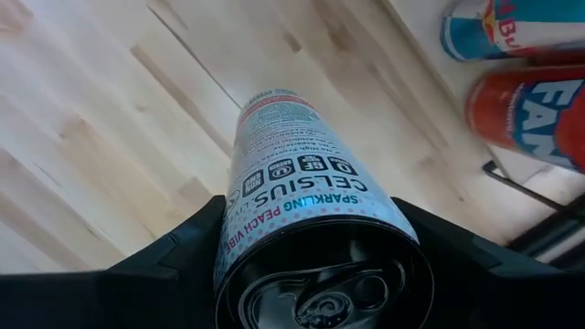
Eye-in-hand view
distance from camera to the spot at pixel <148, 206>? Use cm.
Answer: 33.8
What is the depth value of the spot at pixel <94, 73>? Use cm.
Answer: 30.0
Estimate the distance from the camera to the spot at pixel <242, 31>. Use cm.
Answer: 28.9
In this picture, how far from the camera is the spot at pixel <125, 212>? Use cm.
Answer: 34.0
